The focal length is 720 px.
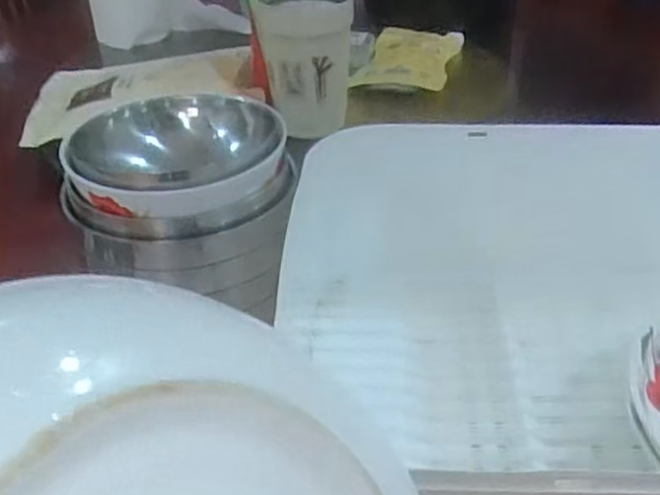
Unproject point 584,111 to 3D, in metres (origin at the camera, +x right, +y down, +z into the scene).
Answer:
(0.563, -0.300, 1.573)

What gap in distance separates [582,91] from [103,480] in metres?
1.581

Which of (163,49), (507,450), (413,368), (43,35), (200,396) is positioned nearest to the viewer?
(200,396)

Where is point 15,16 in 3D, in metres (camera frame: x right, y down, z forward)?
(-0.586, -0.432, 1.374)

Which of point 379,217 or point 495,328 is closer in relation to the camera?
point 495,328

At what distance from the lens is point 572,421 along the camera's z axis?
0.430 metres

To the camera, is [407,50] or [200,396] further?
[407,50]

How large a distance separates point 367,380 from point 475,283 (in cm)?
13.5

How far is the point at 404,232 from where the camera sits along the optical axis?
565 millimetres

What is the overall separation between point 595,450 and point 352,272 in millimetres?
218

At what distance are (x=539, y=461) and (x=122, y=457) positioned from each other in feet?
1.044

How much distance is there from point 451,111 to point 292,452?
0.688 metres

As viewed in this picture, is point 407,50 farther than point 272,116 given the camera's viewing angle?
Yes

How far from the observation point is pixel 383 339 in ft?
1.640

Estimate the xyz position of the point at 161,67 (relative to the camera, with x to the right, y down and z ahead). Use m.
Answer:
(-0.181, -0.194, 0.785)

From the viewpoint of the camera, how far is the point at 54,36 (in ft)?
4.716

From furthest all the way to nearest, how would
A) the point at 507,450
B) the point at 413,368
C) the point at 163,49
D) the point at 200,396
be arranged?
1. the point at 163,49
2. the point at 413,368
3. the point at 507,450
4. the point at 200,396

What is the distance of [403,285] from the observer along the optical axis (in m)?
0.551

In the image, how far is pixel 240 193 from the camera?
0.406m

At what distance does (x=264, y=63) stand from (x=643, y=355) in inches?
18.34

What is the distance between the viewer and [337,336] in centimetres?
49.8

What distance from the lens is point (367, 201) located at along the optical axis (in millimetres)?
567

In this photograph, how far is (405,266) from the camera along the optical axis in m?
0.559
